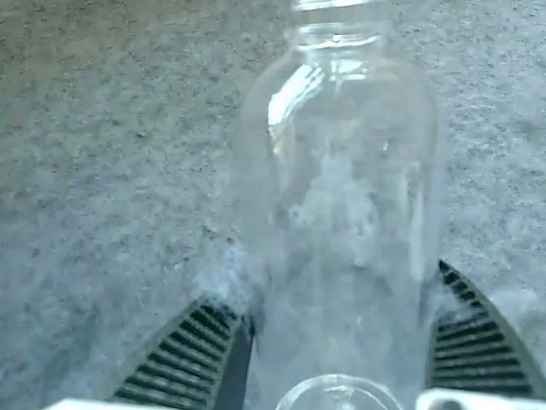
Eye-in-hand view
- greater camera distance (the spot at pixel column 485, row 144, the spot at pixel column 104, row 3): the spot at pixel column 104, row 3
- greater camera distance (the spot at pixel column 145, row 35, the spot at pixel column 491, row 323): the spot at pixel column 145, row 35
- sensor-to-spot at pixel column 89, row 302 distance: 0.209m
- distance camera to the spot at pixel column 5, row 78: 0.304m
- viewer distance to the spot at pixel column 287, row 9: 0.339m
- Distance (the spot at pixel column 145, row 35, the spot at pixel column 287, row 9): 0.102m
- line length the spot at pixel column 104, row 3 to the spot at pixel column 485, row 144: 0.286m
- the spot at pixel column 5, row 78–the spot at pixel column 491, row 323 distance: 0.318m
